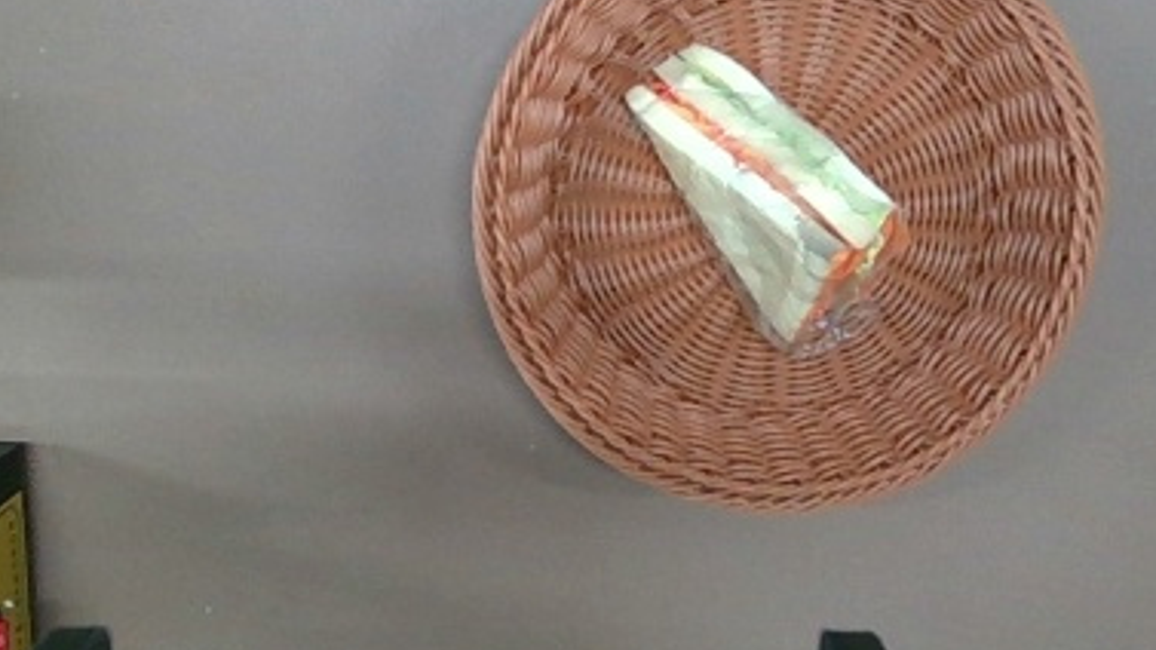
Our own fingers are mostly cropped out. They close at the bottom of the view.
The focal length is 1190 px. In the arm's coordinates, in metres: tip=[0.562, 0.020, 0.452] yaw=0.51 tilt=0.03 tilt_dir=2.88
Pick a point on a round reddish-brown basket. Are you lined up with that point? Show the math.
Round reddish-brown basket: pixel (556, 252)
Spot straight below the gripper: (552, 248)
Offset right in the image: about 0.002 m
Offset up in the image: about -0.002 m
Image right, in the arm's axes = (cos(yaw), sin(yaw)) = (cos(0.51), sin(0.51)) = (0.873, 0.488)
Image up, in the arm's axes = (-sin(yaw), cos(yaw)) = (-0.488, 0.873)
Move = offset right * image right + offset up * image up = 0.002 * (0.873, 0.488) + (-0.002) * (-0.488, 0.873) = (0.003, -0.001) m
Goal = tip + move = (0.562, 0.020) + (0.003, -0.001) = (0.565, 0.019) m
Length of the move = sqrt(0.003^2 + (-0.001)^2) = 0.003 m
Lined up (within 0.02 m)? 0.003 < 0.02, so yes
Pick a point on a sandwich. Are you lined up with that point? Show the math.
Sandwich: pixel (765, 191)
Spot straight below the gripper: (552, 248)
Offset right in the image: about 0.092 m
Offset up in the image: about 0.035 m
Image right, in the arm's axes = (cos(yaw), sin(yaw)) = (cos(0.51), sin(0.51)) = (0.873, 0.488)
Image up, in the arm's axes = (-sin(yaw), cos(yaw)) = (-0.488, 0.873)
Move = offset right * image right + offset up * image up = 0.092 * (0.873, 0.488) + 0.035 * (-0.488, 0.873) = (0.063, 0.075) m
Goal = tip + move = (0.562, 0.020) + (0.063, 0.075) = (0.625, 0.095) m
Length of the move = sqrt(0.063^2 + 0.075^2) = 0.098 m
Lined up (within 0.02 m)? 0.098 >= 0.02, so no
